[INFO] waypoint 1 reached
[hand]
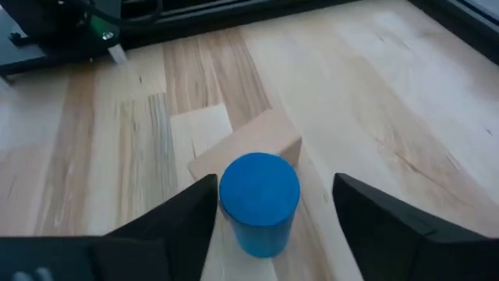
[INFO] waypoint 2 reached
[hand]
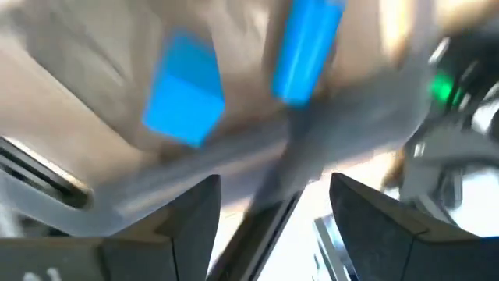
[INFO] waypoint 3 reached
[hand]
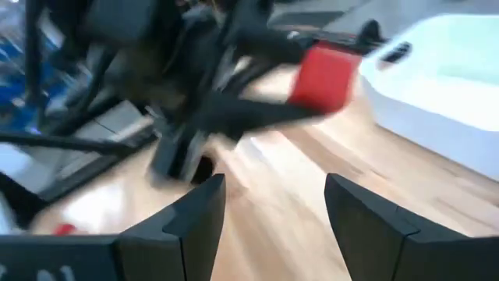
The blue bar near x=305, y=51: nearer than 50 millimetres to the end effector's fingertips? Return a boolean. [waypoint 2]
False
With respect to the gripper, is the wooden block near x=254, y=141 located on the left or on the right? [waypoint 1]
Left
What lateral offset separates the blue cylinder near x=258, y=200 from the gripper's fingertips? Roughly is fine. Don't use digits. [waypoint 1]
Left: nine millimetres
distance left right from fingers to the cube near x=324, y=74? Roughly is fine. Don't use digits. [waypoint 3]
Right: thirty-three millimetres
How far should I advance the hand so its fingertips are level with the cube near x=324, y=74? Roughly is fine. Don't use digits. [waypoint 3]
Sixty-five millimetres
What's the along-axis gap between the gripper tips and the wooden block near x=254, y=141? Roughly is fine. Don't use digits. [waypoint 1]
Thirty-eight millimetres
